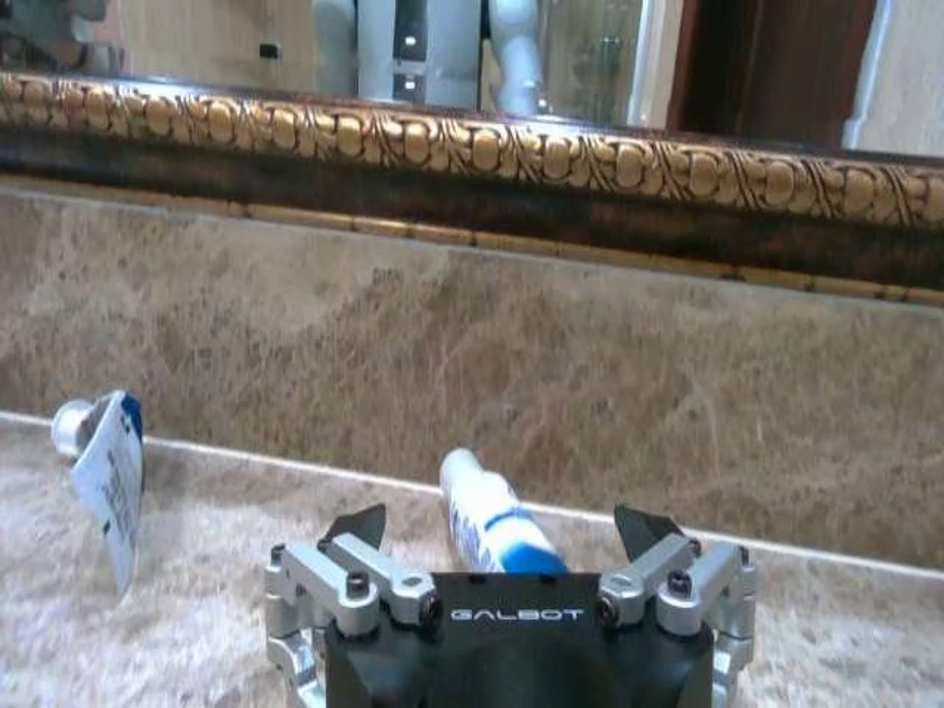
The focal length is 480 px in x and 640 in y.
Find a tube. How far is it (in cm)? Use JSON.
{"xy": [484, 515], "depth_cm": 24.4}
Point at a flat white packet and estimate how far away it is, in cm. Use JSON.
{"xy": [106, 469], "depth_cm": 23.3}
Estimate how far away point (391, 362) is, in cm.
30.9
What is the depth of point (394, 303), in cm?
30.2
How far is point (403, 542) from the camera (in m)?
0.28
